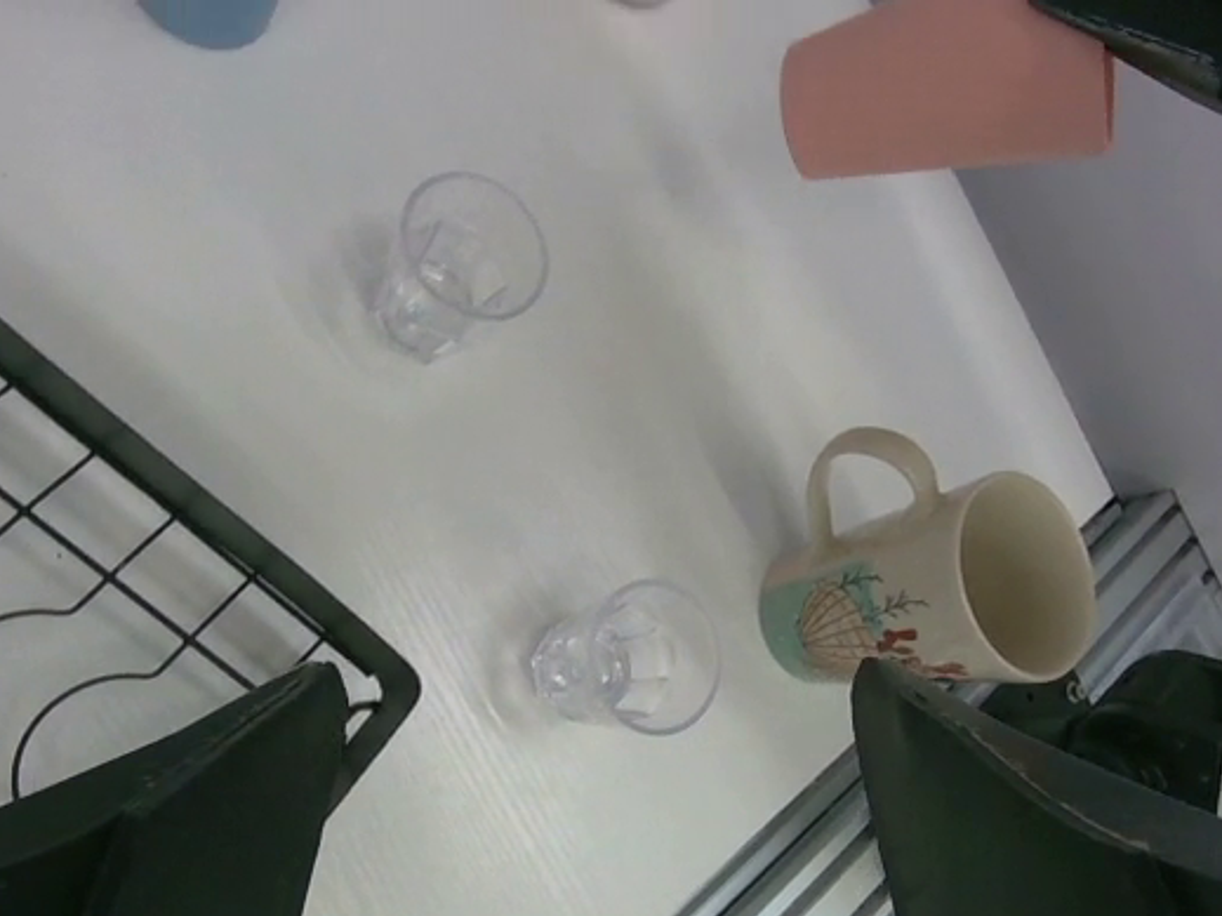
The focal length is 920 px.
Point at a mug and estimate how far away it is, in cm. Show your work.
Position in the image: (924, 606)
Opposite edges: (792, 553), (1087, 557)
Size in the image = sqrt((1087 - 792)**2 + (557 - 553)**2) = 295 px
Actual size ~ 13.6 cm
Distance from the camera = focal length * actual size / size in the image = 920 * 13.6 / 295 = 42.4 cm
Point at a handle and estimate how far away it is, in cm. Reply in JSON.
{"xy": [884, 446], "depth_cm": 40.1}
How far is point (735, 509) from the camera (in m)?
0.502
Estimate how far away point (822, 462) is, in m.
0.425
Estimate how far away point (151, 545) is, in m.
0.339
